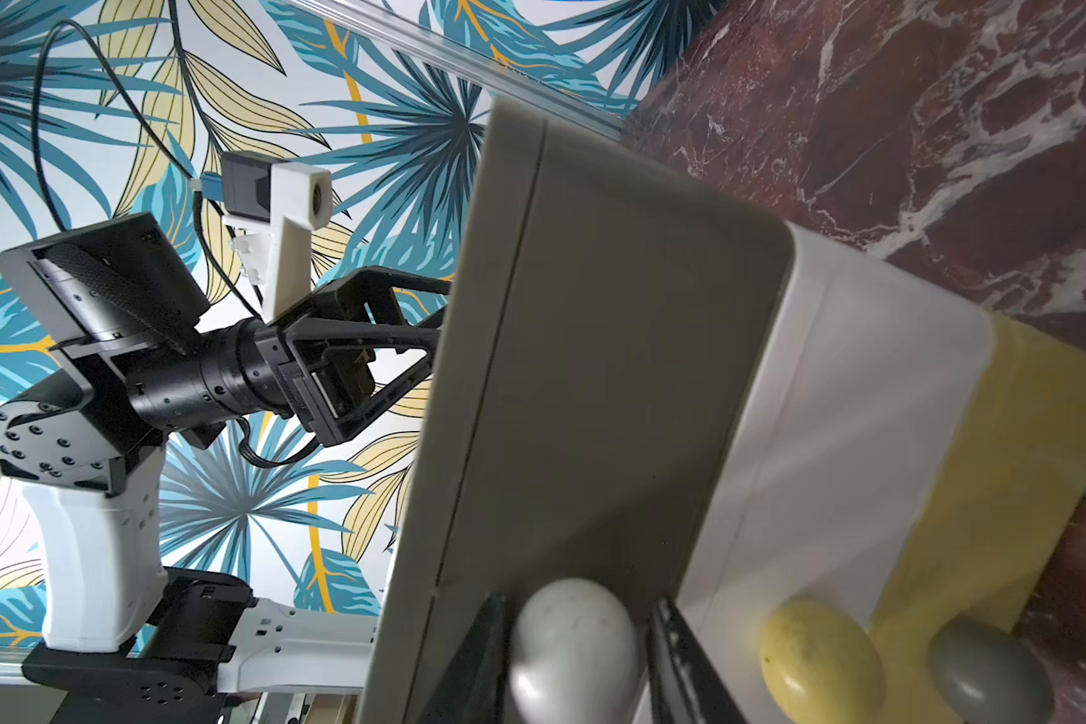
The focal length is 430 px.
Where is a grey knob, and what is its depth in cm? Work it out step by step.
Pixel: (990, 676)
Endpoints: (957, 713), (1025, 645)
Apparent span = sqrt((1025 - 957)^2 + (713 - 645)^2) = 96 px
Real span ≈ 2.8 cm
Distance = focal length * real span / apparent span = 430 * 2.8 / 96 = 12.5 cm
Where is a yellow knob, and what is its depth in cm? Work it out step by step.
Pixel: (820, 670)
Endpoints: (781, 707), (861, 627)
Apparent span = sqrt((861 - 781)^2 + (707 - 627)^2) = 113 px
Real span ≈ 2.8 cm
Distance = focal length * real span / apparent span = 430 * 2.8 / 113 = 10.7 cm
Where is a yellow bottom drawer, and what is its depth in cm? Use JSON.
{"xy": [1003, 491], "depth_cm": 13.2}
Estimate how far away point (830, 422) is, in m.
0.108
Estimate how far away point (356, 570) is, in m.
0.763
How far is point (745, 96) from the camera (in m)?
0.396
